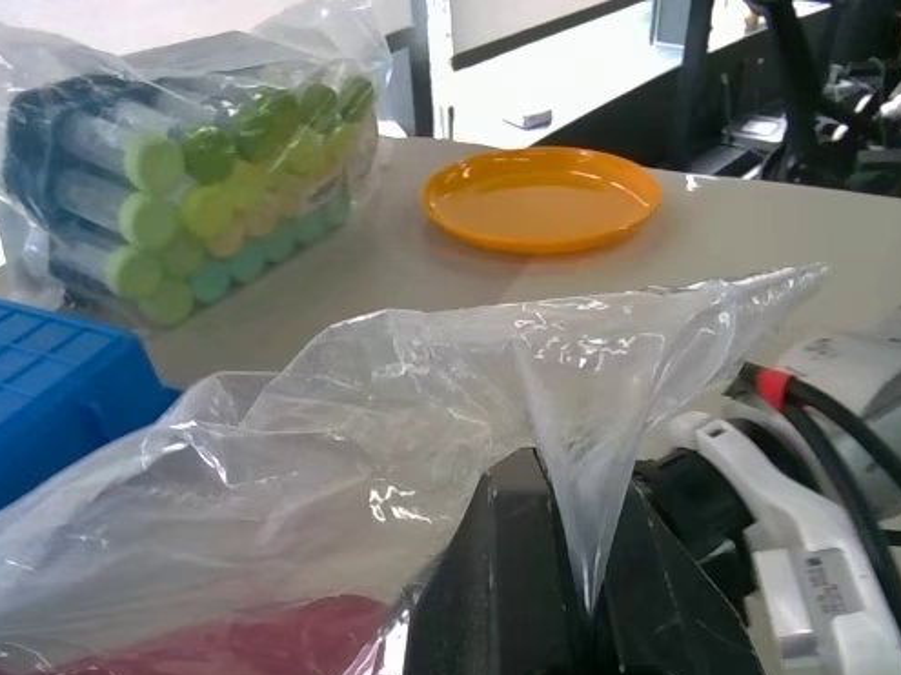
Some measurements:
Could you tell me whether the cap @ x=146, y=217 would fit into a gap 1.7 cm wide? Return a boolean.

false

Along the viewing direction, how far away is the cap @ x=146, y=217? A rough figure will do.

It's about 0.44 m away.

